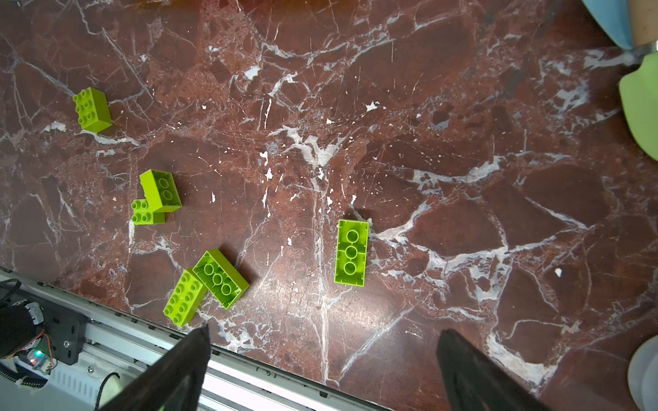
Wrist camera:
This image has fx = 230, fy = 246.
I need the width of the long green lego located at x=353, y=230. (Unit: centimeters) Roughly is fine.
3 cm.
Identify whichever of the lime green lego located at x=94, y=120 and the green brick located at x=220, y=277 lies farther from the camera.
The lime green lego.
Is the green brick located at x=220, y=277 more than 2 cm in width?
Yes.
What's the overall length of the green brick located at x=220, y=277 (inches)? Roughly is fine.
3 in.
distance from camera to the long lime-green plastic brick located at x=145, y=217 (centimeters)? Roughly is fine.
31 cm.
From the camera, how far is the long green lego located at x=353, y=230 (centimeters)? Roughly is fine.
25 cm.
